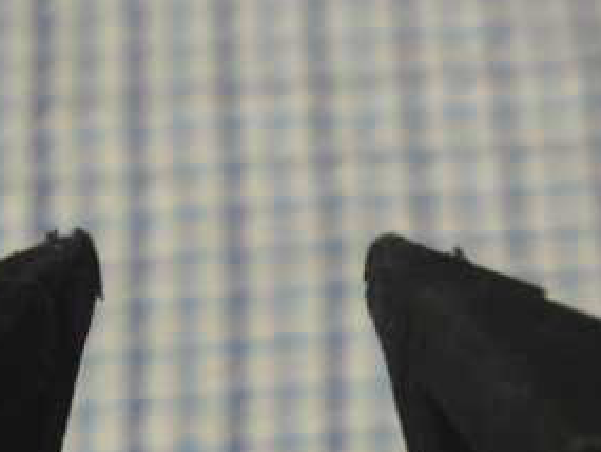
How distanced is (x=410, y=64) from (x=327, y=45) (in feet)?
0.08

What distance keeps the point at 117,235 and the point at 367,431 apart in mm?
87

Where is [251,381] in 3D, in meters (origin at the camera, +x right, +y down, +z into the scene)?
(-0.013, 0.041, 0.366)

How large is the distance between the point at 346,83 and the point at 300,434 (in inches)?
4.05

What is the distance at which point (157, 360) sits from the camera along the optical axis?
36.6 centimetres

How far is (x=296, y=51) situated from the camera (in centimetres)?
39.9

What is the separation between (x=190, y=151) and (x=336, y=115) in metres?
0.04

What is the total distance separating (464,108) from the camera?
0.40 metres

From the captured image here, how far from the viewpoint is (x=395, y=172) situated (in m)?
0.39

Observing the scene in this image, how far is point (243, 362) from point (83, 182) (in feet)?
0.22

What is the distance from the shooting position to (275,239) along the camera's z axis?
0.38m

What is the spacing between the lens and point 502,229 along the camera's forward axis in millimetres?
385

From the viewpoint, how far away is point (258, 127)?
1.280ft

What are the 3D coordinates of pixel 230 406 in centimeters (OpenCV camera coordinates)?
(-1.8, 4.8, 36.3)

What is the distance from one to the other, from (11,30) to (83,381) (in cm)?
10.7

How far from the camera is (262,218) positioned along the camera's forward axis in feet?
1.25

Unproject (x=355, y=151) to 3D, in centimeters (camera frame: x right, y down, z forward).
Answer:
(1.5, -2.1, 39.0)

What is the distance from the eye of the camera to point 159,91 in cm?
39.2
